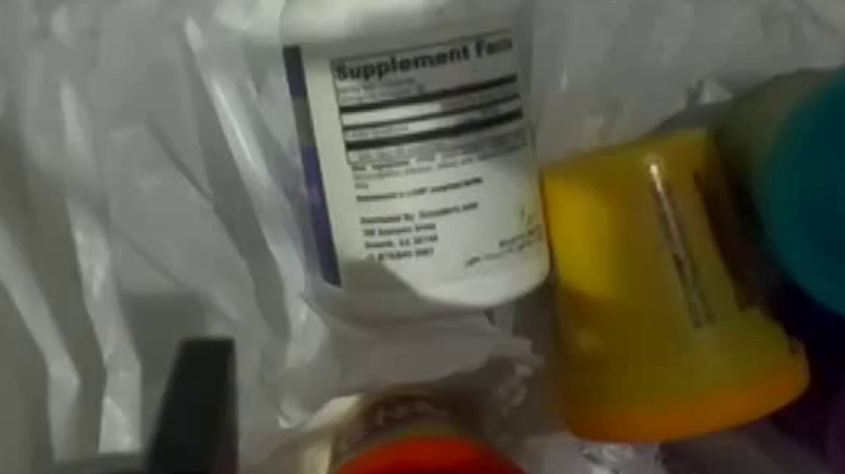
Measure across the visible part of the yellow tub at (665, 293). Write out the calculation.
True span ≈ 5.8 cm
Opposite edges: (625, 143), (695, 438)
Span in pixels = √((695 − 625)² + (438 − 143)²) = 303 px
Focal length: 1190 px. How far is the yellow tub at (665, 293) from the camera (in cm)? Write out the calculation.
Distance from the camera = focal length × true span / span in pixels = 1190 × 5.8 / 303 = 22.8 cm
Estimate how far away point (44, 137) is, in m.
0.185
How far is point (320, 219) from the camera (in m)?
0.231
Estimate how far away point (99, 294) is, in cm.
18.8
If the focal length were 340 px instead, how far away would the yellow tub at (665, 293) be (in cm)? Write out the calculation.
Distance from the camera = focal length × true span / span in pixels = 340 × 5.8 / 303 = 6.5 cm
